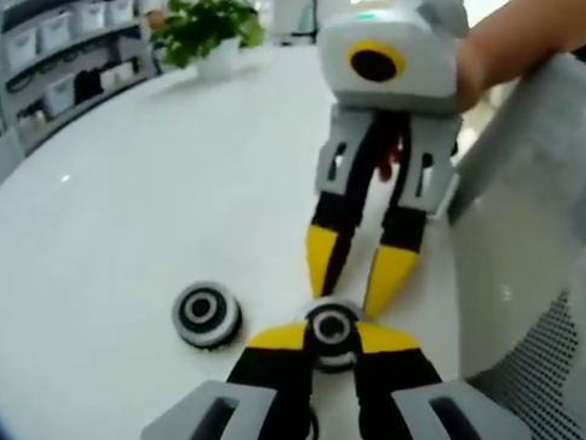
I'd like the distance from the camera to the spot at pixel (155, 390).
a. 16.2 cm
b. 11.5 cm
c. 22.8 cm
b
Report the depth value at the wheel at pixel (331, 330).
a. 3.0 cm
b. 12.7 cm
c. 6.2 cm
b
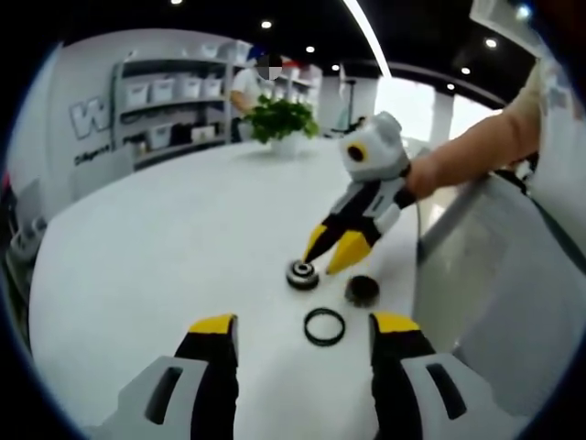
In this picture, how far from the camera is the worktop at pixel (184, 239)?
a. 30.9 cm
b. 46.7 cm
a
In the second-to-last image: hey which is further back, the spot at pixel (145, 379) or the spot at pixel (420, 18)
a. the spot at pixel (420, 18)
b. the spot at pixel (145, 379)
b
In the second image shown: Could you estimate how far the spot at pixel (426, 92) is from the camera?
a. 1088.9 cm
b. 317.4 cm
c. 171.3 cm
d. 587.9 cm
b
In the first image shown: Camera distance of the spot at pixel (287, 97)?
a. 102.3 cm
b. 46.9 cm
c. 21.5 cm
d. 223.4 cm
b
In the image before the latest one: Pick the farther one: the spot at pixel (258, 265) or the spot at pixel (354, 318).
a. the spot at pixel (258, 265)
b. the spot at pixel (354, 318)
a
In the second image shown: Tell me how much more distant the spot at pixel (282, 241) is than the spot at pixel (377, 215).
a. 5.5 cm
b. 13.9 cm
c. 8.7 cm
b
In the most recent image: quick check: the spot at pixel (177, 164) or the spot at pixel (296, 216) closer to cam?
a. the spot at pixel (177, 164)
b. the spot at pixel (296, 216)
b
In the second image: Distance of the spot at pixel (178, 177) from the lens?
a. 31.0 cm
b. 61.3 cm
b
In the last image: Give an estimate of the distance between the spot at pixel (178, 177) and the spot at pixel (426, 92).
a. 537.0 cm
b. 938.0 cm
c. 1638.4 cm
a
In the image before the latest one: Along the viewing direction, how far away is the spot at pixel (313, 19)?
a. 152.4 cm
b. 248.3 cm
a
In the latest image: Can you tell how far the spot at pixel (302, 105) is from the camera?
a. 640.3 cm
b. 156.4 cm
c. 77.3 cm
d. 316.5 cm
c
